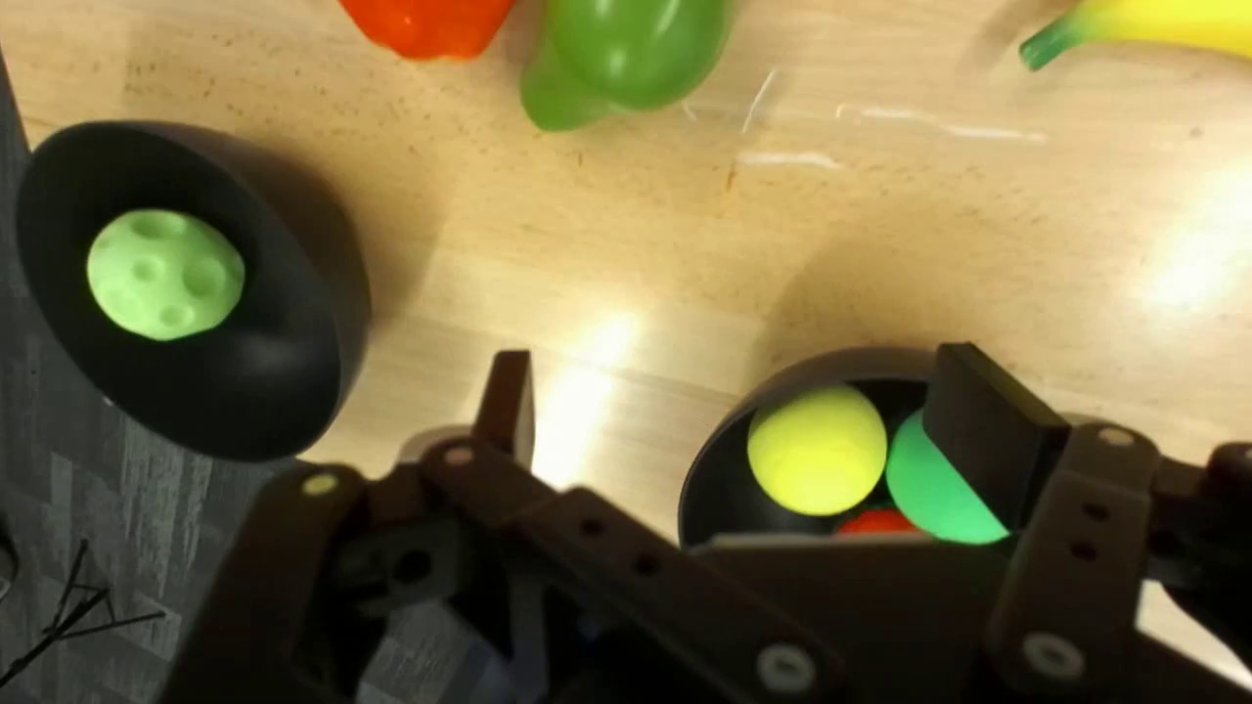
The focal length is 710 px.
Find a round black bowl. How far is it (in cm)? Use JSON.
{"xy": [719, 494], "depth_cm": 33.9}
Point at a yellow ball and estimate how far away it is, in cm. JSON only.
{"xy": [818, 451], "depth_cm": 28.8}
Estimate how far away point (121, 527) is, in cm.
204.2
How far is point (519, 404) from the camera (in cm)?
13.6
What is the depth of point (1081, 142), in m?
0.27
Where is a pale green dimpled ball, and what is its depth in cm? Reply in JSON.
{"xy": [164, 276], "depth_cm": 34.7}
